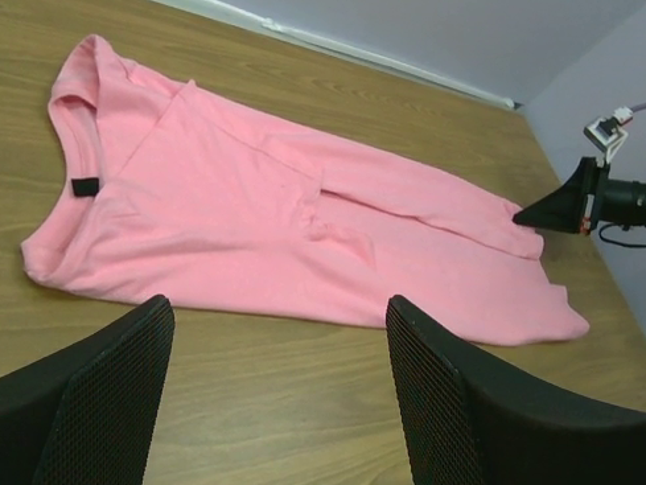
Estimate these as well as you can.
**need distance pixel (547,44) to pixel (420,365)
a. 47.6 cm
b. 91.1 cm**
b.

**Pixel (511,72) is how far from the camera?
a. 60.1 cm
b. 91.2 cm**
b.

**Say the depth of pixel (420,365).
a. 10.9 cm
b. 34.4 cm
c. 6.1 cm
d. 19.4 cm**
a.

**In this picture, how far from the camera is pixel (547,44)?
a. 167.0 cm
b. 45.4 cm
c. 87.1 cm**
c.

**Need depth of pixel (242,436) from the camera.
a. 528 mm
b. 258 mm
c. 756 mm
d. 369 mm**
d.

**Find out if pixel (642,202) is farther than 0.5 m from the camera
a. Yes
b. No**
a.

